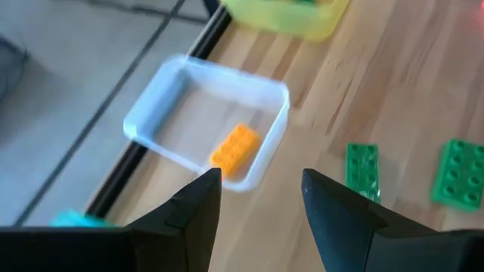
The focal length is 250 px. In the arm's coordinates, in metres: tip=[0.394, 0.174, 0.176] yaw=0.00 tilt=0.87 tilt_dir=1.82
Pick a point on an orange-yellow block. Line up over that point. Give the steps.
Orange-yellow block: at (235, 148)
Going straight down, the gripper lands at: (302, 231)
Error right in the image ~ -0.067 m
Error up in the image ~ 0.096 m
Image right, in the arm's axes = (cos(yaw), sin(yaw)) = (cos(0.00), sin(0.00)) = (1.000, 0.000)
Image up, in the arm's axes = (-sin(yaw), cos(yaw)) = (0.000, 1.000)
Move = error right * image right + error up * image up = -0.067 * (1.000, 0.000) + 0.096 * (0.000, 1.000) = (-0.067, 0.096) m
Target = tip + move = (0.394, 0.174) + (-0.067, 0.096) = (0.327, 0.270) m
Distance to move = sqrt((-0.067)**2 + 0.096**2) = 0.117 m
Lined up to begin with (within 0.02 m)? 0.117 >= 0.02, so no
